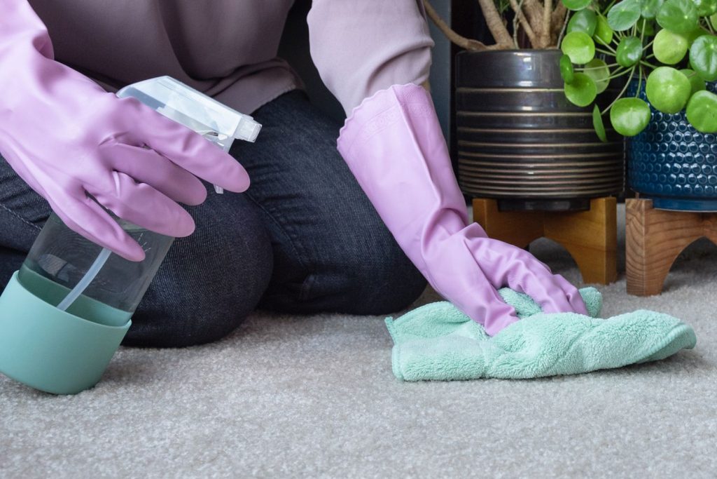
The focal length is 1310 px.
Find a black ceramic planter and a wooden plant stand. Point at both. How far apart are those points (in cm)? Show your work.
Black ceramic planter: pixel (530, 134), depth ≈ 147.9 cm
Wooden plant stand: pixel (564, 231), depth ≈ 155.5 cm
Difference in the image plane ≈ 12.0 cm
Depth difference = 155.5 − 147.9 = 7.6 cm
Distance = √(difference in the image plane² + depth difference²) = √(12.0² + 7.6²) = 14.2 cm
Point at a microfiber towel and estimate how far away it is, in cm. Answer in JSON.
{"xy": [530, 341], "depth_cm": 111.0}
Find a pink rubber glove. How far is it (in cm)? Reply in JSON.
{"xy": [439, 211], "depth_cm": 120.7}
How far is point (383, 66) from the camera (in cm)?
127.8
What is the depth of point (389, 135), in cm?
123.9
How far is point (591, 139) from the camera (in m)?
1.478
